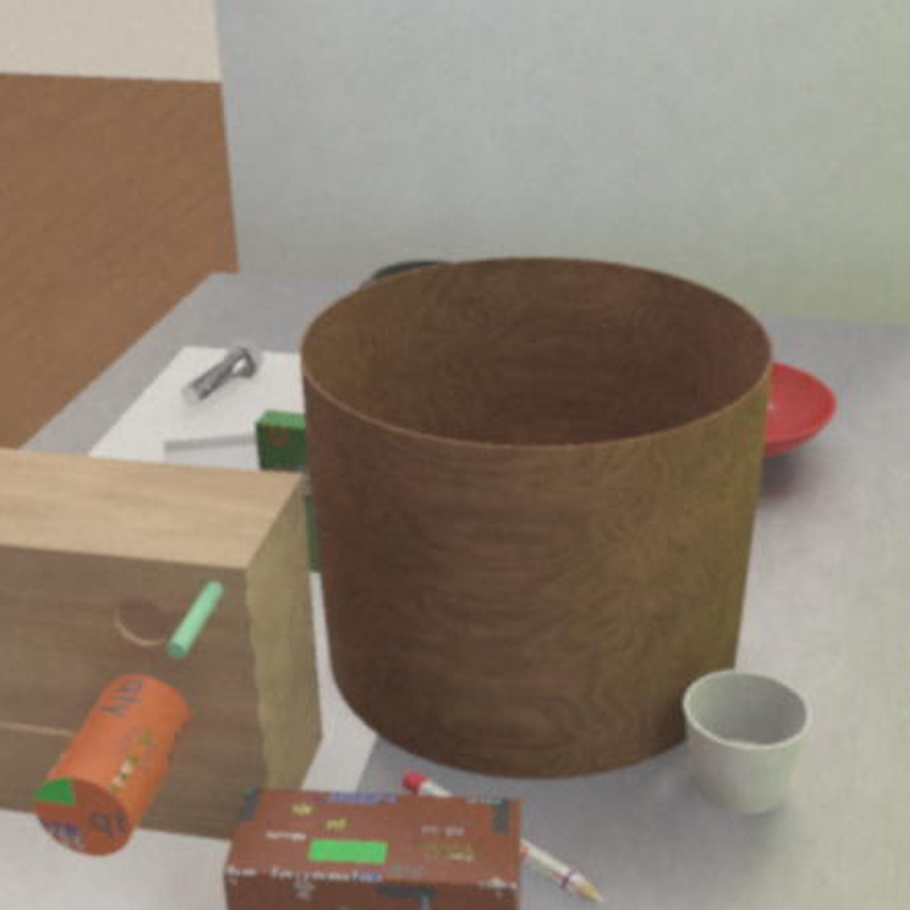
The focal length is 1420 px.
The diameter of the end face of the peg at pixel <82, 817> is 1.6in.
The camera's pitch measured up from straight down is 62 degrees.
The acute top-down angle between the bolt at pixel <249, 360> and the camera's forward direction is 26 degrees.
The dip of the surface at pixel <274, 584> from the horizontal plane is 90 degrees.
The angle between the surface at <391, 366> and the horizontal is 89 degrees.
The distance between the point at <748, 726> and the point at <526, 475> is 7.1in.
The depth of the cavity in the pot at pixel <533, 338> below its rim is 6.7in.
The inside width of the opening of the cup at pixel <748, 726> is 2.0in.
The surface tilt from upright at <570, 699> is 2 degrees.
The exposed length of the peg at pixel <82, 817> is 2.5in.
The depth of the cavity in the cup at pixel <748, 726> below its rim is 1.4in.
